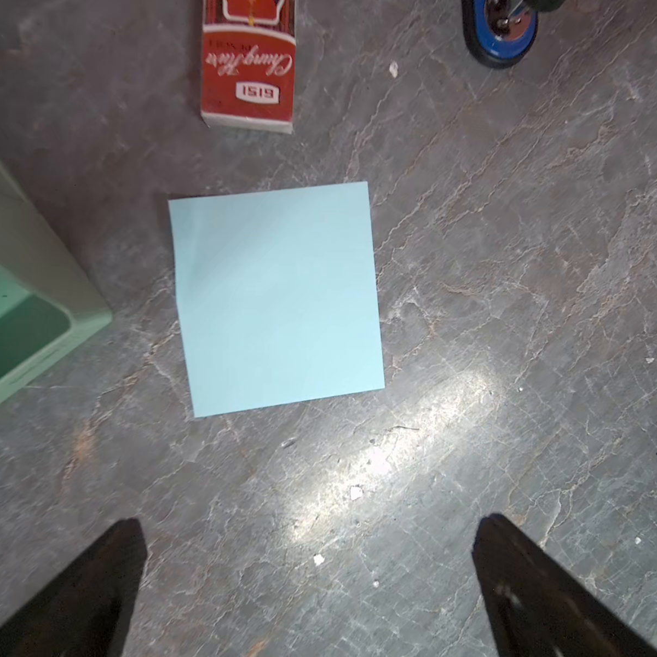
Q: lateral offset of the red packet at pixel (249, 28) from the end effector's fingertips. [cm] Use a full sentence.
With respect to the gripper tips, the lateral displacement of the red packet at pixel (249, 28) is 3.0 centimetres to the left.
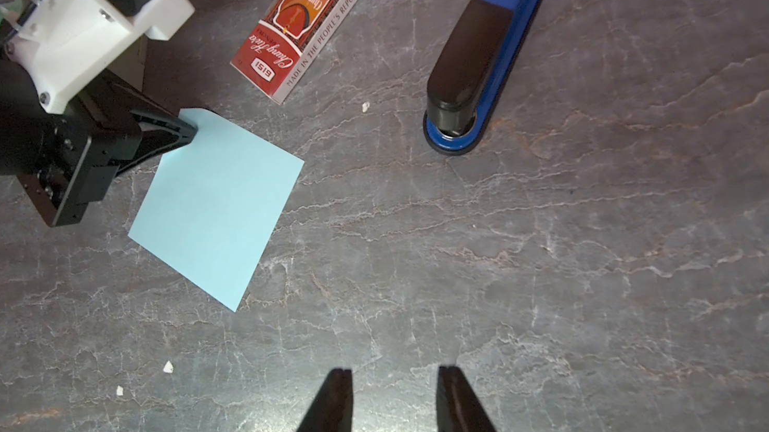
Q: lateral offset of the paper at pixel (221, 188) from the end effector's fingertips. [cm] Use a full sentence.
With respect to the gripper tips, the lateral displacement of the paper at pixel (221, 188) is 13.7 centimetres to the left.
